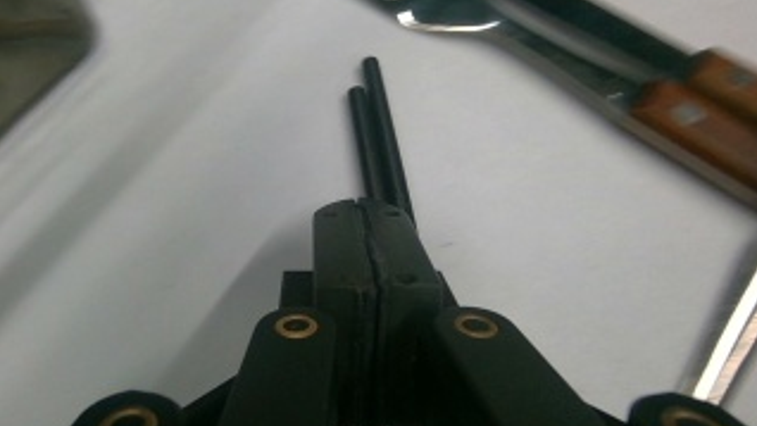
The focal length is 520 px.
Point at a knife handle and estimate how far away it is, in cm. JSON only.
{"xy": [755, 165], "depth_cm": 11.5}
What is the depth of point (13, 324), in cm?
10.5
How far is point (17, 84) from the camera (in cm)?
11.4
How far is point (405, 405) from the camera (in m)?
0.076
